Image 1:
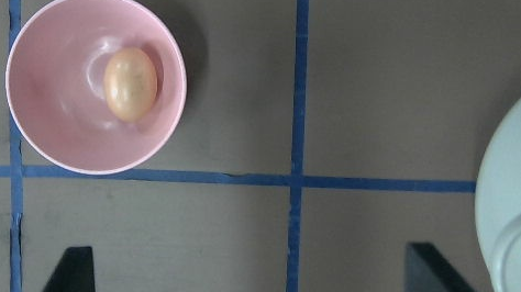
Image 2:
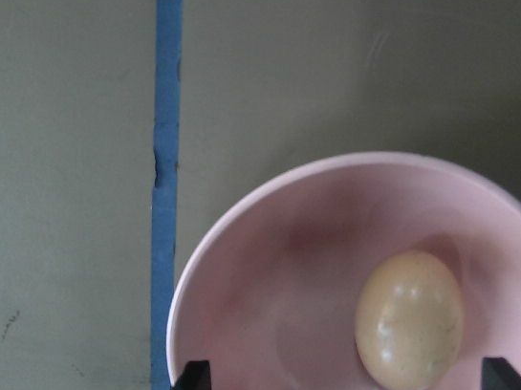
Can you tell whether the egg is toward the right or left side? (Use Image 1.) Left.
